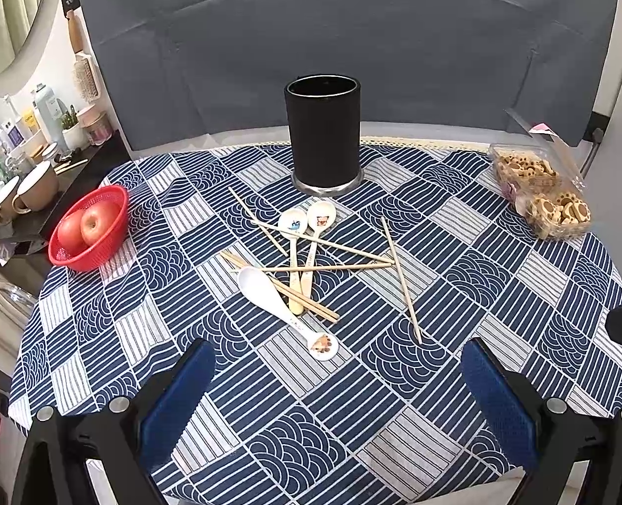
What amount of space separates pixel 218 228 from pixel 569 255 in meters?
0.537

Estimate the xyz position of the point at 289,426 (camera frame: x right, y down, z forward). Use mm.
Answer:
(-23, 164, 256)

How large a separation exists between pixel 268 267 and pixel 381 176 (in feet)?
0.787

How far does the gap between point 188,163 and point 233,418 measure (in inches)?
19.11

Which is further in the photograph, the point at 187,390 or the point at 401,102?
the point at 401,102

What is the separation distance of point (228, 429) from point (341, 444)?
11.2cm

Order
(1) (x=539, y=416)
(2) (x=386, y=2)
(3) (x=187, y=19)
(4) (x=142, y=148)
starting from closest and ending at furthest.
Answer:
(1) (x=539, y=416) < (2) (x=386, y=2) < (3) (x=187, y=19) < (4) (x=142, y=148)

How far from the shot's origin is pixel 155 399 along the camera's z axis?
73 millimetres

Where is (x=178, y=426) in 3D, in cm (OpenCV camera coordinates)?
(-4.3, 5.4, 7.8)

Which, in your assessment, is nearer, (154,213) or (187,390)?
(187,390)

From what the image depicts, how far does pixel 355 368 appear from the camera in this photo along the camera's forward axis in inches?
11.38

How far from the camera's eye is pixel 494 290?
0.327 metres

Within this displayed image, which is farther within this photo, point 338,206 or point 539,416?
point 338,206

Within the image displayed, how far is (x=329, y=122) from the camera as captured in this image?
37.5 cm

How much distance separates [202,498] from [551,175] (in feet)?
2.275

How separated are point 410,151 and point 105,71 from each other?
696 millimetres

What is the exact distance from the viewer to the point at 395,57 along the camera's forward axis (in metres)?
0.474

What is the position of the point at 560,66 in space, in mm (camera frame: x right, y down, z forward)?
(522, -406, 391)

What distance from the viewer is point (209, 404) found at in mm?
274

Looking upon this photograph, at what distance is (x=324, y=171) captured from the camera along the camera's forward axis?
0.437m

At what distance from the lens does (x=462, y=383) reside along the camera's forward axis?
26.2 cm

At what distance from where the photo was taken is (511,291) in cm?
32.0

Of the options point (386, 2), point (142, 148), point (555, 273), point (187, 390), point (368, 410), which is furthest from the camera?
point (142, 148)
